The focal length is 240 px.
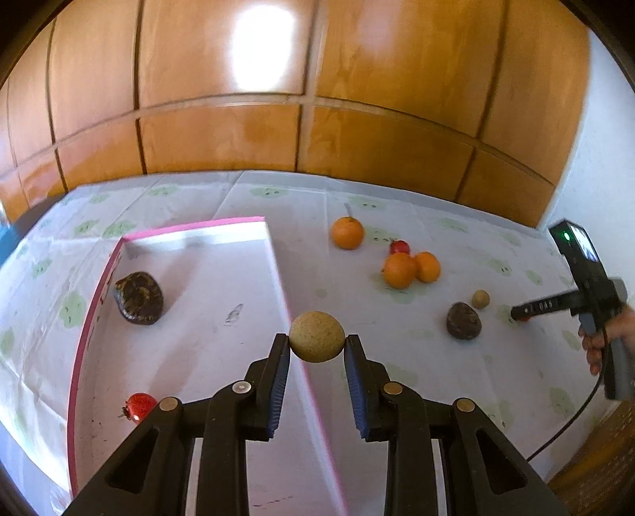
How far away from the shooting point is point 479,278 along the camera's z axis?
302 millimetres

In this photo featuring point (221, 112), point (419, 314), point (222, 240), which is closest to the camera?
point (419, 314)

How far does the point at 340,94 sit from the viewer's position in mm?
358

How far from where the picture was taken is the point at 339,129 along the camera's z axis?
411 mm

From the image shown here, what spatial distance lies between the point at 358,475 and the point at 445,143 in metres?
0.57

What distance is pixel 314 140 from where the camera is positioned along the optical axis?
0.43 meters

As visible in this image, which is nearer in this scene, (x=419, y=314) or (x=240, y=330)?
(x=240, y=330)

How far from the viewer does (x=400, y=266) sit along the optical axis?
249 millimetres

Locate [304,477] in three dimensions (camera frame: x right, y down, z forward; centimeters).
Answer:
(-0.8, 13.2, 12.0)

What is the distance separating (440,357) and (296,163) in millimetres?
437

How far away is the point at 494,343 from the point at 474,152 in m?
0.44

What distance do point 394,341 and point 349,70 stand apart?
1.467 ft

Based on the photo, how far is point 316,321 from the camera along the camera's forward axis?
0.372 feet

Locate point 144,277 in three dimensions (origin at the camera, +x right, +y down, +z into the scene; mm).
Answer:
(-152, 1, 178)

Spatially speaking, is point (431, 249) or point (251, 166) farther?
point (251, 166)

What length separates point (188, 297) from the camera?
8.34 inches

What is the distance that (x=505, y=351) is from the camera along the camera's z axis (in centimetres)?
21.4

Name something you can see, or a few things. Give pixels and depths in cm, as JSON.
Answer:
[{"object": "small red fruit", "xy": [137, 406], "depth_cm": 11.3}, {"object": "dark wrinkled fruit", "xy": [138, 298], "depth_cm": 17.0}, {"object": "pink-edged tray", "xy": [245, 284], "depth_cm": 23.2}, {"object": "tan round fruit", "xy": [316, 335], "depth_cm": 10.9}]
